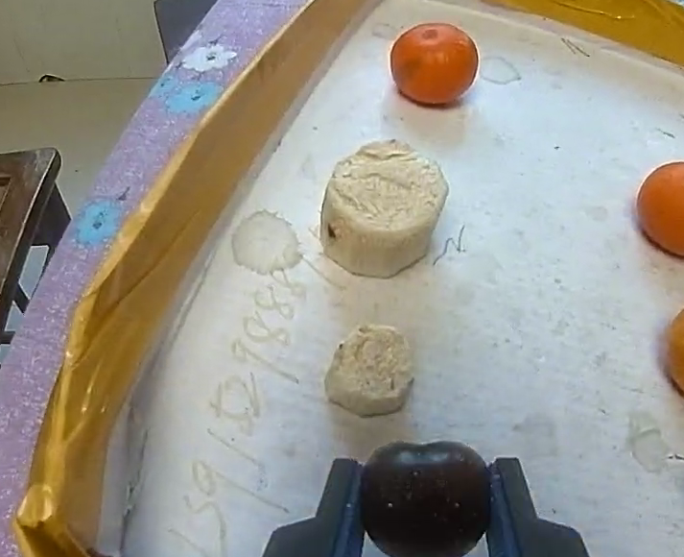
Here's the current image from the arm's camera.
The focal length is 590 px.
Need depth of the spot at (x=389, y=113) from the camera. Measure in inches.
Approx. 8.9 inches.
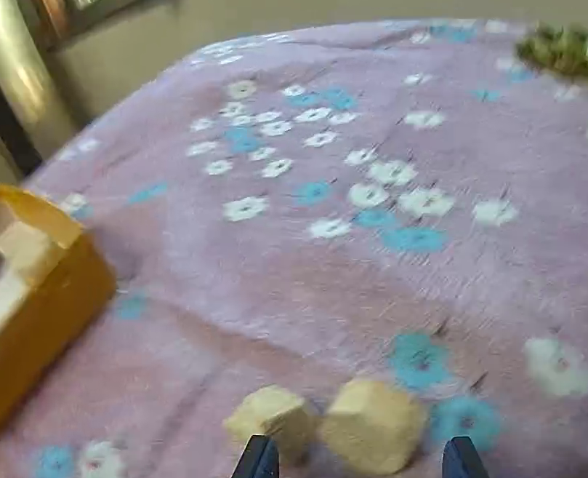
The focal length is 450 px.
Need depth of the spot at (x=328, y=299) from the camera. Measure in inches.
Approx. 7.0 inches.
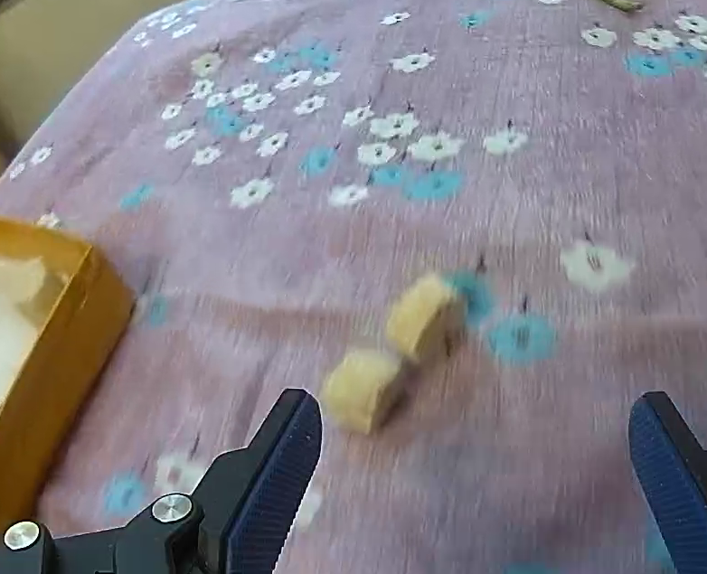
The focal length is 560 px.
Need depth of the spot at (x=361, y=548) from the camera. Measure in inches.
Approx. 6.3 inches.
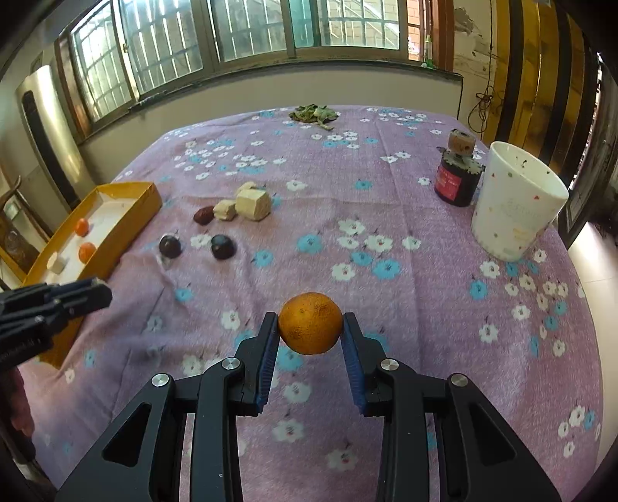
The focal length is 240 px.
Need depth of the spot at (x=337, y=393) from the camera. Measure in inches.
Approx. 5.7 inches.
